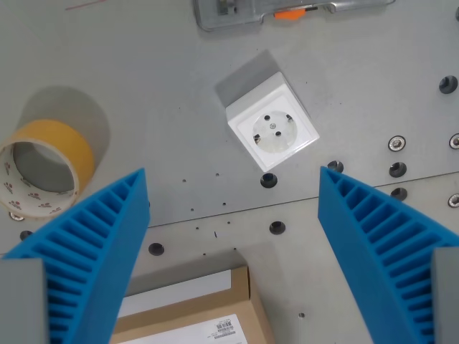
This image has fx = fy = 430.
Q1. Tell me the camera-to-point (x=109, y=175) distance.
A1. 0.458 m

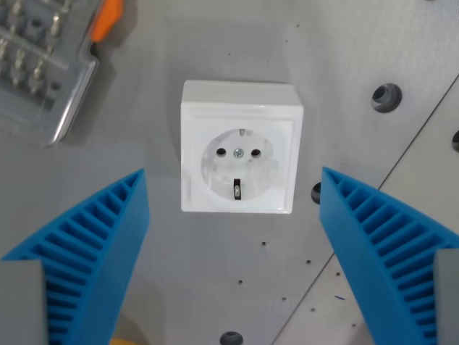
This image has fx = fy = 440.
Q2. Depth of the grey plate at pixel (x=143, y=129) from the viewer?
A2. 0.267 m

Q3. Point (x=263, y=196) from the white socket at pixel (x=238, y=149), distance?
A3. 0.030 m

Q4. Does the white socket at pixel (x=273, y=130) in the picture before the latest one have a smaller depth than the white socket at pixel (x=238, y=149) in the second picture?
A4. no

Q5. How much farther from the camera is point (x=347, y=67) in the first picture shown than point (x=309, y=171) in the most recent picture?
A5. 0.128 m

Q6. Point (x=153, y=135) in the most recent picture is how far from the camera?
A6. 0.269 m

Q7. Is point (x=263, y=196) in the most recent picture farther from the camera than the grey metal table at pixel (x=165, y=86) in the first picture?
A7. no

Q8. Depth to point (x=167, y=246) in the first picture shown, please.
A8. 0.499 m

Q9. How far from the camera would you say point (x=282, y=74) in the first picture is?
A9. 0.414 m

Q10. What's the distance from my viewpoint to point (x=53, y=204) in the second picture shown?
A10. 0.285 m

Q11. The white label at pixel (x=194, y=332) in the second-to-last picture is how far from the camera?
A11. 0.470 m

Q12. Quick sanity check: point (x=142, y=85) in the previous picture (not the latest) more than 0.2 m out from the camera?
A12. yes

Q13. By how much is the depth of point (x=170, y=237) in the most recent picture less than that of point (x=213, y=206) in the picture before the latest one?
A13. 0.177 m

